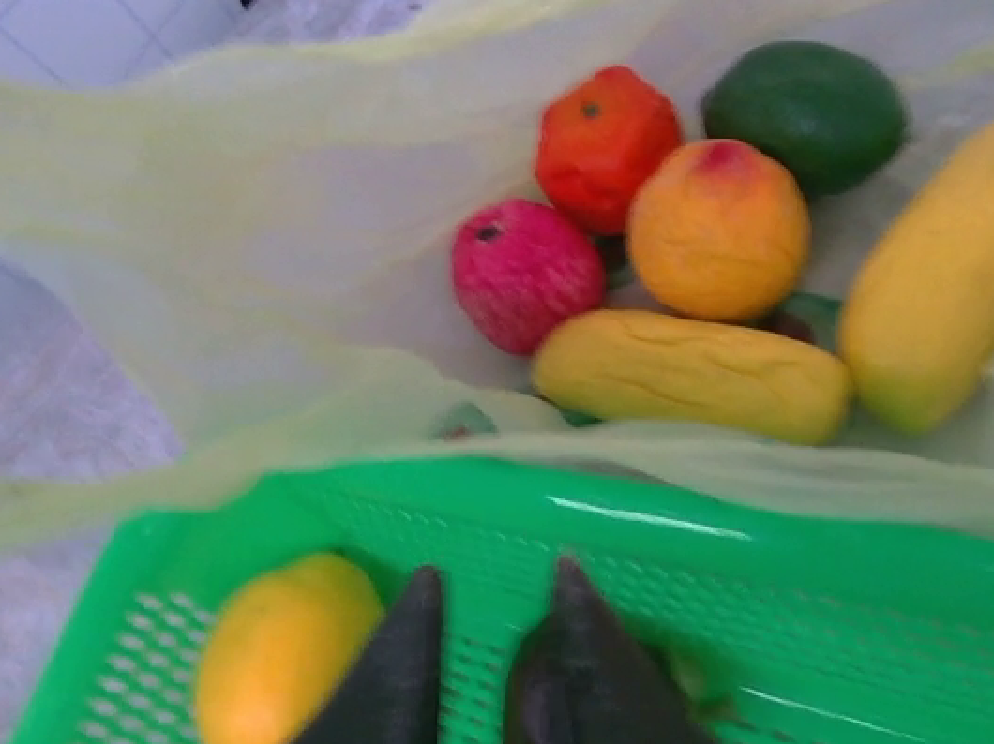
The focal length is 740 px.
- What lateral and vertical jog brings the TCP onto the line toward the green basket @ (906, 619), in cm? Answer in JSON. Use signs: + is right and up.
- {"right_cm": 10.5, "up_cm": -7.3}
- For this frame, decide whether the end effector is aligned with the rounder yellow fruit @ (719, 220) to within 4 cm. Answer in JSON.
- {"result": false}
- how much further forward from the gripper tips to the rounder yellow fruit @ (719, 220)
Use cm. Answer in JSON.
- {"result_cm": 18.7}
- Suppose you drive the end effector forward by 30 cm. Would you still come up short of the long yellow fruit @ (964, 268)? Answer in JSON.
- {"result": false}
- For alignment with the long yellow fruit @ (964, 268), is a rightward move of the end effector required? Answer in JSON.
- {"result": true}
